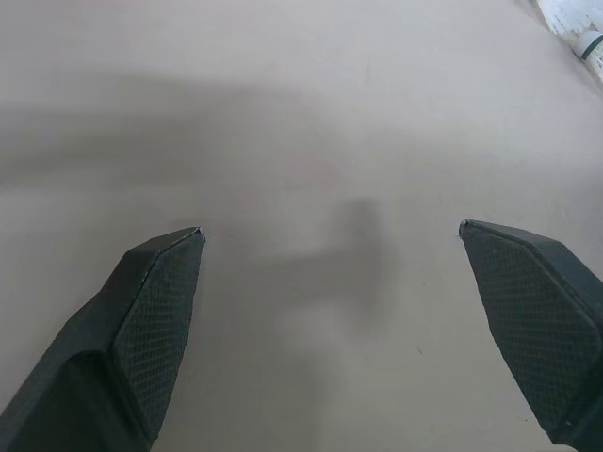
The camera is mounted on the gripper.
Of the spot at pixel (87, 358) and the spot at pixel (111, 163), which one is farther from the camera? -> the spot at pixel (111, 163)
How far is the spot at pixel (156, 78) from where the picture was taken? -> ~13.0 cm
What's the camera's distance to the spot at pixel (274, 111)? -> ~14.9 cm
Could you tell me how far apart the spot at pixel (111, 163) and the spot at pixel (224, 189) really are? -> ~3.4 cm
